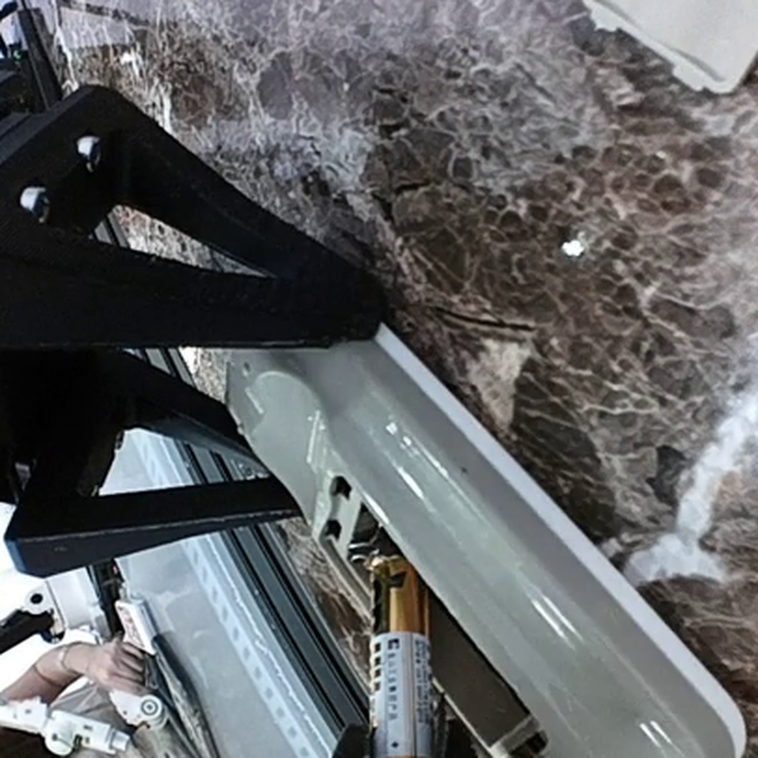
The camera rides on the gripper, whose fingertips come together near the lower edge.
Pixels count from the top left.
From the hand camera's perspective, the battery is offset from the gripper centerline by 0.9 centimetres up.
